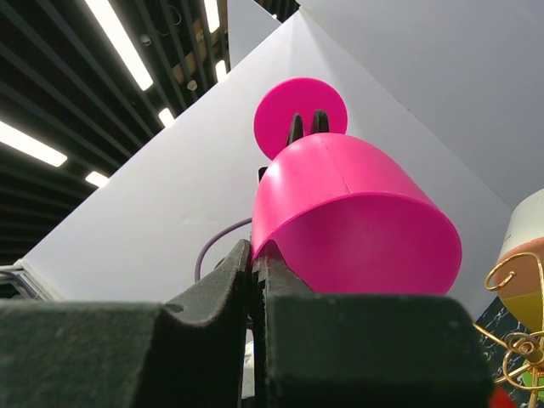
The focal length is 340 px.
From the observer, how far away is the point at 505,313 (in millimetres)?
792

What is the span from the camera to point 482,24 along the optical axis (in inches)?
24.96

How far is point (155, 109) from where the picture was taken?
3.160 m

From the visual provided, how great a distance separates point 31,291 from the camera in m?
0.820

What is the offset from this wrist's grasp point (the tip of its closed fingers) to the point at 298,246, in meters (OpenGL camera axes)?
(0.022, -0.005, -0.031)

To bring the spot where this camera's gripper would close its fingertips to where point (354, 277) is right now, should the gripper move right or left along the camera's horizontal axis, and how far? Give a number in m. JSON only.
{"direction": "right", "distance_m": 0.050}

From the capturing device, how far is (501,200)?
0.925 m

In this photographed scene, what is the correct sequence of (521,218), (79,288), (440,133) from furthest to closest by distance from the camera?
(440,133), (79,288), (521,218)

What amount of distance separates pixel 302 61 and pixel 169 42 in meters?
2.161

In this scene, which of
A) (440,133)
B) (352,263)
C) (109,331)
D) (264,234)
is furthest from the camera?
(440,133)

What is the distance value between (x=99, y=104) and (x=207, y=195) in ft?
6.807

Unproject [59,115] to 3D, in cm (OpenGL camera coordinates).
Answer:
(-148.9, 64.2, -230.8)

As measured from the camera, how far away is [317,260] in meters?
0.180

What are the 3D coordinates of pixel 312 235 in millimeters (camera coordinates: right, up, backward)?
(22, -15, -183)

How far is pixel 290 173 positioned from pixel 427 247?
0.233 ft

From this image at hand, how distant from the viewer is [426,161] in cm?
92.7

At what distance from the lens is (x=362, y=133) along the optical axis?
3.043ft

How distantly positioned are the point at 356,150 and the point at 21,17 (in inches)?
82.97

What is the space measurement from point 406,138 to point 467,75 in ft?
0.753

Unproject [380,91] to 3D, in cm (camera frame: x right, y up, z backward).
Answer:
(30.6, 32.9, -94.5)

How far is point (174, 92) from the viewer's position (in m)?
3.204

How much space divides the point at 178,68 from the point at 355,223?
10.700 feet

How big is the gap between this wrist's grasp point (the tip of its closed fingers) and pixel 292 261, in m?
0.037

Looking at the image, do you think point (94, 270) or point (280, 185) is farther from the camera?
point (94, 270)

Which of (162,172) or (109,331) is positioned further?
(162,172)

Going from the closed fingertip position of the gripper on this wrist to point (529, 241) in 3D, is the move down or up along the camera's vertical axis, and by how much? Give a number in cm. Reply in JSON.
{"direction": "down", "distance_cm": 3.5}

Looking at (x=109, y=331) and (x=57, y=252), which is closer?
(x=109, y=331)
